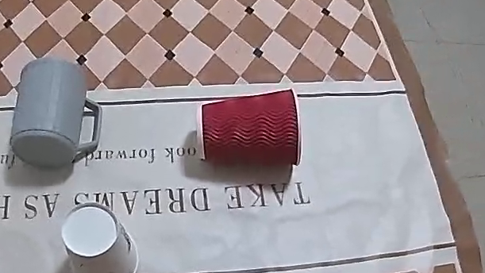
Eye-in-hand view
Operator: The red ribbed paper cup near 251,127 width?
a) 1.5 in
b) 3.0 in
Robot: b)
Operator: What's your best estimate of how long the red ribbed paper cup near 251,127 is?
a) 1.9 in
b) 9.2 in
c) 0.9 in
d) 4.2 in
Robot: d)
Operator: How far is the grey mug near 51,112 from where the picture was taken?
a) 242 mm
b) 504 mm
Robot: b)
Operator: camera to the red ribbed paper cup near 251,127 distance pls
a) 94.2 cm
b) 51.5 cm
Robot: b)
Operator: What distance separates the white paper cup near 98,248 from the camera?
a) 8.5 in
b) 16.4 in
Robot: b)
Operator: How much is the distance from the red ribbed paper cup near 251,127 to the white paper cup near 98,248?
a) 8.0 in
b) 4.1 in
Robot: a)
